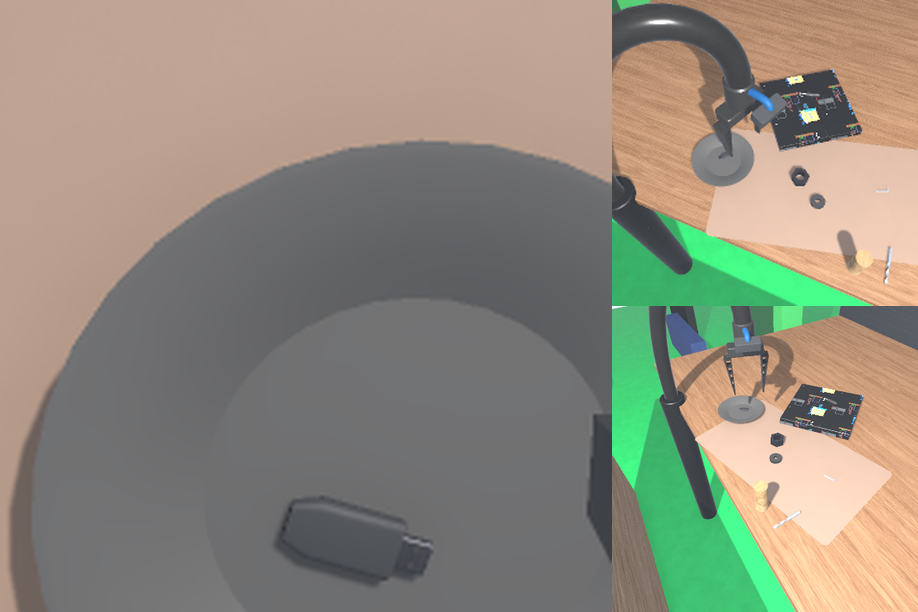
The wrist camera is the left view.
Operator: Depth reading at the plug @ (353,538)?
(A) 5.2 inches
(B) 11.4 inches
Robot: (B)
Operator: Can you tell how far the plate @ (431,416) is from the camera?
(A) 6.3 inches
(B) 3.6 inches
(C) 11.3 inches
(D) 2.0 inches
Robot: (C)
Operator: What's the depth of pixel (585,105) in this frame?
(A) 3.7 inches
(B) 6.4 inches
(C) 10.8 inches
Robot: (C)
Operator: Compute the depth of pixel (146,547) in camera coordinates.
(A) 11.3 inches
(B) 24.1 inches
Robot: (A)
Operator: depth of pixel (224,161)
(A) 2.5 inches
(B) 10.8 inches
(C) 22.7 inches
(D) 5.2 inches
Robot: (B)
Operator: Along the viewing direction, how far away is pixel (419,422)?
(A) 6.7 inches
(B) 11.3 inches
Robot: (B)
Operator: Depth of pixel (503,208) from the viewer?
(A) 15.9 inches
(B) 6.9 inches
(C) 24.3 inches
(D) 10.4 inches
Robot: (D)
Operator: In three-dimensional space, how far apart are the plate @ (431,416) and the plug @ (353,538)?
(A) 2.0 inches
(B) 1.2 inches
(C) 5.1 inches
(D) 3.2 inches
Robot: (B)
